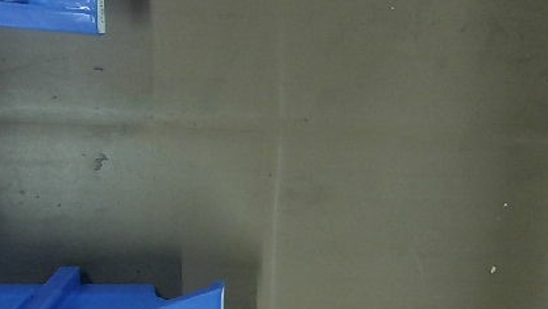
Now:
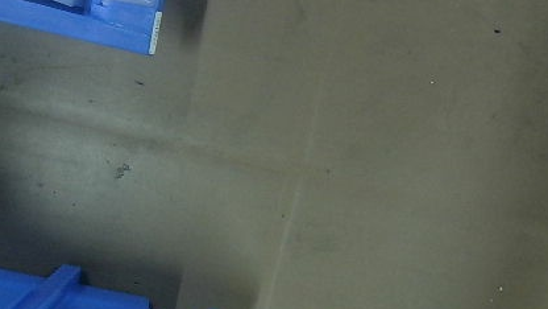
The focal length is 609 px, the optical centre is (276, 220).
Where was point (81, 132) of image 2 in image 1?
[51, 130]
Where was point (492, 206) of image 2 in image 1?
[479, 123]
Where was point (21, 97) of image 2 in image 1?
out of view
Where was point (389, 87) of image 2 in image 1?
[350, 22]
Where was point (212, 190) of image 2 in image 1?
[194, 163]
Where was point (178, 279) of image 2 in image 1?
[178, 259]
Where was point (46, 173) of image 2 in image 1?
[25, 178]
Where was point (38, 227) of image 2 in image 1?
[29, 235]
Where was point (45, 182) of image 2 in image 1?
[26, 188]
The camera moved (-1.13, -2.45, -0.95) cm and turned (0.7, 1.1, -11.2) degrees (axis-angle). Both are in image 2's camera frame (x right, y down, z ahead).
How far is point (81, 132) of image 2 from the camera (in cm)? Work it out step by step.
Match in image 1: (51, 130)
Lens distortion: small
Without the rotation = (51, 130) rotated by (-0.7, -1.1, 11.2) degrees = (59, 94)
Shift in y = 94 - 132 = -38 px
Pixels from centre = 94 - 220 = -126 px
Depth = (focal length * move down - pixels from centre * move ahead) / shift = (609 * (-2.45) - (-126) * (-0.95)) / (-38) = (-1492.05 - 119.7) / (-38) = -1611.75 / (-38) = 42.4 cm
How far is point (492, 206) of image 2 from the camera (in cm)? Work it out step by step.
Match in image 1: (479, 123)
Lens distortion: small
Without the rotation = (479, 123) rotated by (-0.7, -1.1, 11.2) degrees = (480, 171)
Shift in y = 171 - 206 = -35 px
Pixels from centre = 171 - 220 = -49 px
Depth = (focal length * move down - pixels from centre * move ahead) / shift = (609 * (-2.45) - (-49) * (-0.95)) / (-35) = (-1492.05 - 46.55) / (-35) = -1538.6 / (-35) = 44.0 cm
